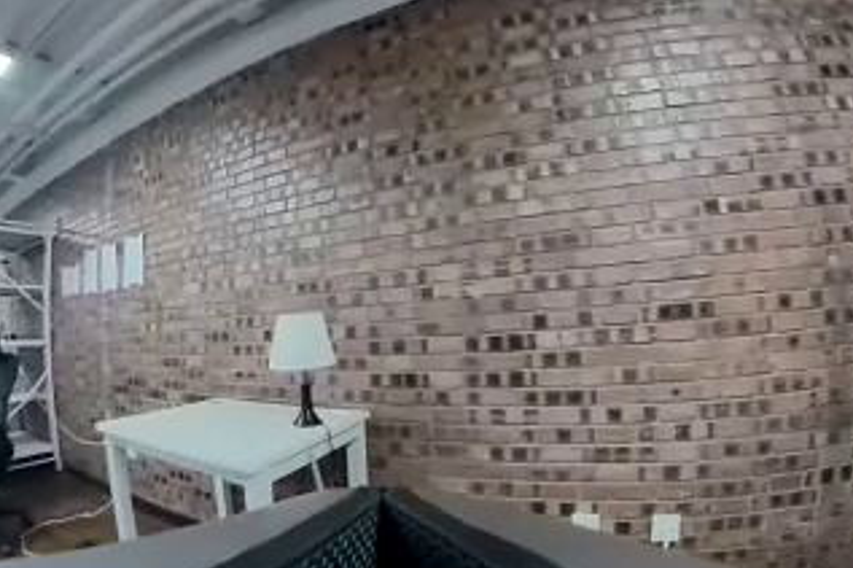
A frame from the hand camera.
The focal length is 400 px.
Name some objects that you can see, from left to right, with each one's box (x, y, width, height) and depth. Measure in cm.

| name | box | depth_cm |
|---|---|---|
| white office desk | [97, 398, 272, 143] | 106.8 |
| white paper sheet | [121, 234, 24, 54] | 216.8 |
| white table lamp | [269, 312, 67, 116] | 124.5 |

